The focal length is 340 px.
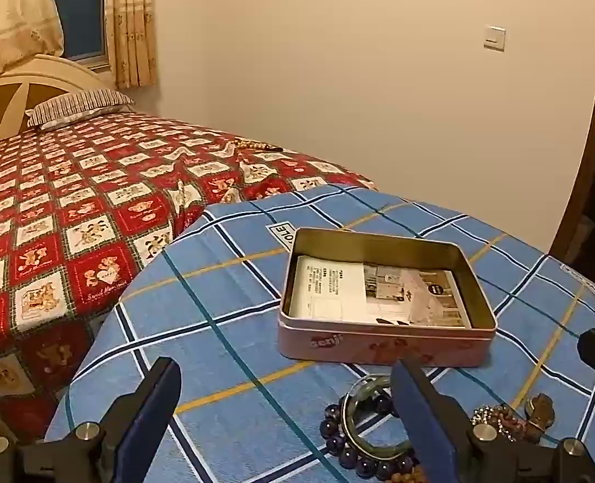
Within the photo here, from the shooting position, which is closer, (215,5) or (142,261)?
(142,261)

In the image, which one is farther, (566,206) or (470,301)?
(566,206)

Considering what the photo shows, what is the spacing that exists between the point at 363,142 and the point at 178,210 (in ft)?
4.278

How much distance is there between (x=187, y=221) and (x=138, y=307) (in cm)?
20.5

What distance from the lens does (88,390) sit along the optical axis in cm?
22.2

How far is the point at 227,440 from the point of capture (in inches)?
8.14

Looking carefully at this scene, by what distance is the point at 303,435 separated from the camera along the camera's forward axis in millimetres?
219

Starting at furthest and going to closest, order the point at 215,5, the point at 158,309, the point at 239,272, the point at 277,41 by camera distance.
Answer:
the point at 215,5 → the point at 277,41 → the point at 239,272 → the point at 158,309

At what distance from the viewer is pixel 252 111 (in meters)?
2.111

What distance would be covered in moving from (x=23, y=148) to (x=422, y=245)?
1.632 meters

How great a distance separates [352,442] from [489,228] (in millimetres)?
439

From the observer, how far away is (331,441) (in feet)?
0.689

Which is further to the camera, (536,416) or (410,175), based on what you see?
(410,175)

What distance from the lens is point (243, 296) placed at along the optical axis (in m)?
0.350

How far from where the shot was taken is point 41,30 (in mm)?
1334

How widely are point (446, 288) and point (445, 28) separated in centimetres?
128.5

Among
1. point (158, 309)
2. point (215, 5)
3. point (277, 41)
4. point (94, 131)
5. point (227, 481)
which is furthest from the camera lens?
point (215, 5)

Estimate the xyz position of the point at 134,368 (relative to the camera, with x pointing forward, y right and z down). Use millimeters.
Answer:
(248, -137, 105)

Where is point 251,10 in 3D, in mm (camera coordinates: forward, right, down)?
(1774, -268, -1473)

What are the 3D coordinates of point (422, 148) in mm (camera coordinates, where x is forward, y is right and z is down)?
(1419, 559, -423)

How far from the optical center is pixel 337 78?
1585 mm

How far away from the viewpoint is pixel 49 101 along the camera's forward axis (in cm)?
143.6

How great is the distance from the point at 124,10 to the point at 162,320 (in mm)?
2287
